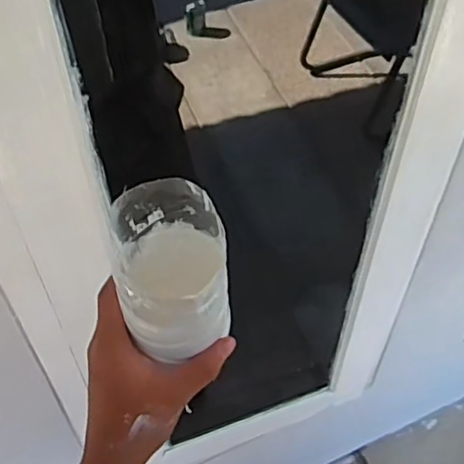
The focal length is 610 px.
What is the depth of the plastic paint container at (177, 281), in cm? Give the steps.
Edges: (164, 178), (175, 364)
Physical span ≈ 13.7 cm
Span in pixels = sqrt((175 - 164)^2 + (364 - 178)^2) = 186 px
Depth = focal length * physical span / span in pixels = 610 * 13.7 / 186 = 44.9 cm
